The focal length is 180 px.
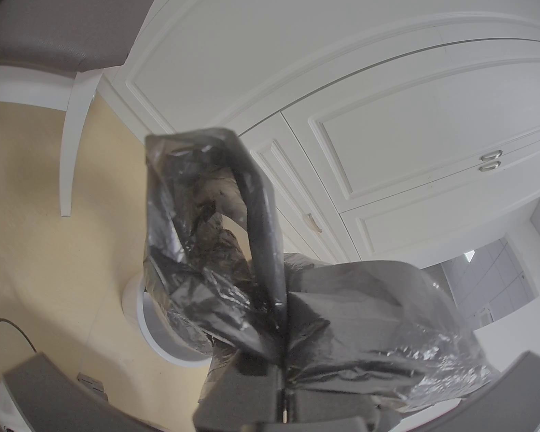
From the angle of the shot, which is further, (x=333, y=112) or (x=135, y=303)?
(x=333, y=112)

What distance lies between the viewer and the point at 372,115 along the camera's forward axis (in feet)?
1.160

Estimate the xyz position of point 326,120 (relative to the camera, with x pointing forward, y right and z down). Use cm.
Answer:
(38.9, 13.6, -23.7)

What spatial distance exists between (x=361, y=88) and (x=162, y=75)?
49.8 cm

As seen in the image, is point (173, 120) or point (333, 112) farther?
point (173, 120)

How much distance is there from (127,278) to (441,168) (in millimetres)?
960

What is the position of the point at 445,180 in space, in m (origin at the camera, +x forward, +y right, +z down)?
(0.418, 0.582, -0.121)

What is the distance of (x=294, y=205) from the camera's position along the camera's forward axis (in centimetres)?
60.9

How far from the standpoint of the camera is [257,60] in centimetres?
31.3

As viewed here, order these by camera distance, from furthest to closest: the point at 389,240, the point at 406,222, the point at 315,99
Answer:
the point at 389,240 → the point at 406,222 → the point at 315,99

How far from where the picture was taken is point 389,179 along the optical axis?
470 mm

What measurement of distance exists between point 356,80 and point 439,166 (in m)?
0.374

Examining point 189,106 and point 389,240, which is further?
point 389,240

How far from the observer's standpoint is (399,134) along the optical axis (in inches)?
14.46

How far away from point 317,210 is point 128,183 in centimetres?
62.1

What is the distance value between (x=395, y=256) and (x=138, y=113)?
3.900 feet

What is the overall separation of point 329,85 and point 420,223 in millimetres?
629

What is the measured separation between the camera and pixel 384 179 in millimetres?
475

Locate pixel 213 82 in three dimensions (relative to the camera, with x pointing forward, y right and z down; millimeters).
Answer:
(359, -141, -322)

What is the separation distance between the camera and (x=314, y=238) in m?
0.727

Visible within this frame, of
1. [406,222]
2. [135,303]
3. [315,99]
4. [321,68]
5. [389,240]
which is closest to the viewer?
[135,303]

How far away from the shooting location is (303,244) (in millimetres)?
760

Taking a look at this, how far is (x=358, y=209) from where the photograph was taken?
1.897 feet
